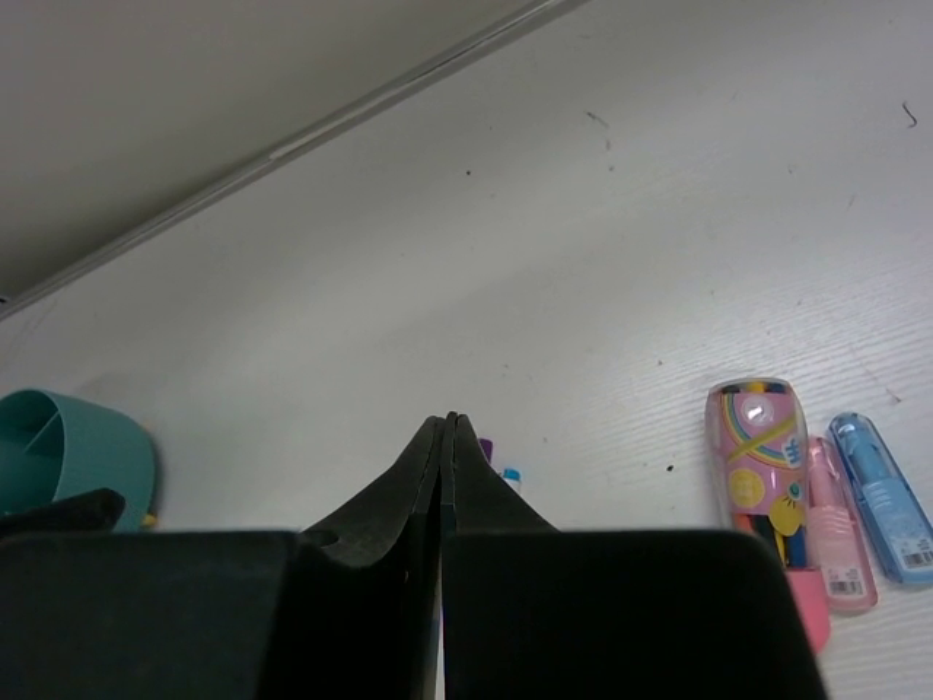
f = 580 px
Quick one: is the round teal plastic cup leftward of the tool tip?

Yes

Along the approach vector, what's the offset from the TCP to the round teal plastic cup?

Something like 136mm.

